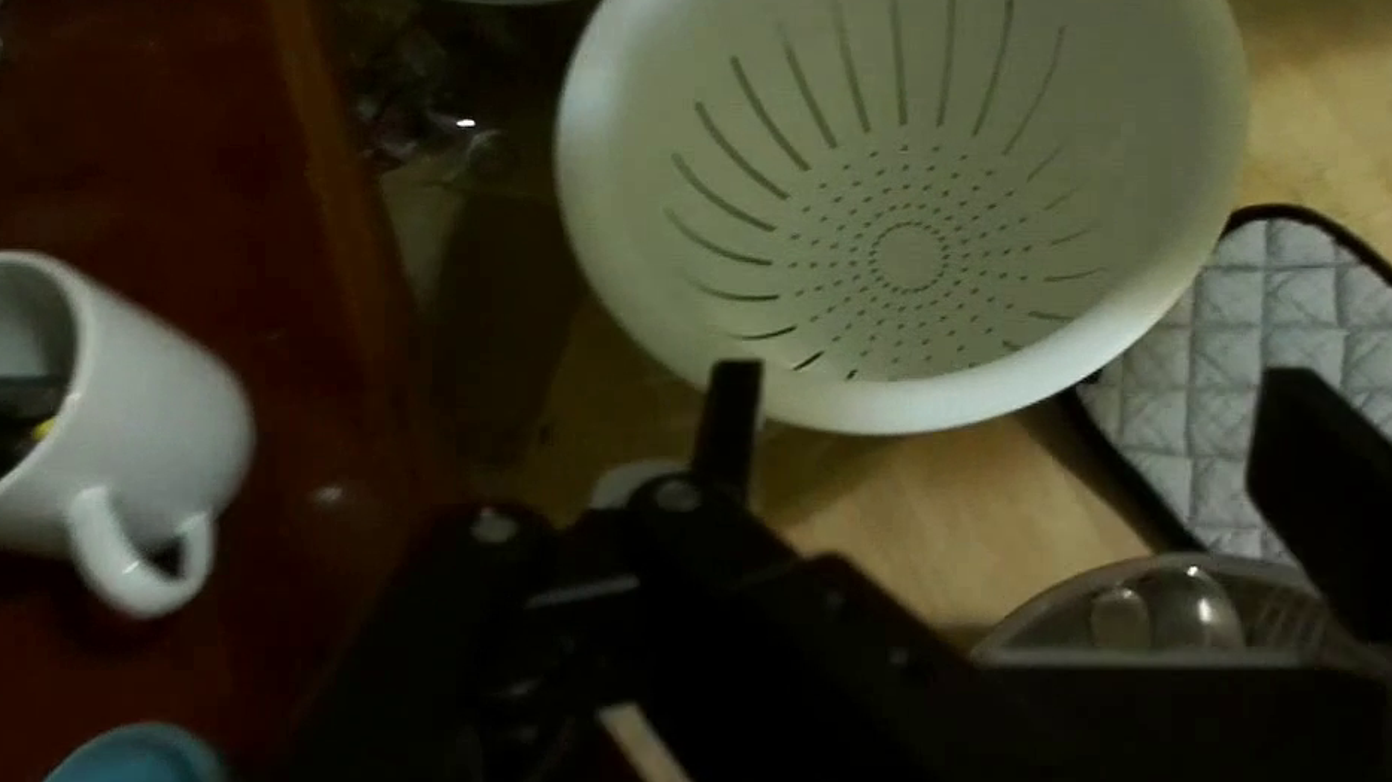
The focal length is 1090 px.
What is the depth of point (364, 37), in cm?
61.7
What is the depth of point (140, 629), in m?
0.385
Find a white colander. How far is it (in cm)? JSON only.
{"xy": [902, 404], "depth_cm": 37.4}
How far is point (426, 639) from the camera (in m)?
0.095
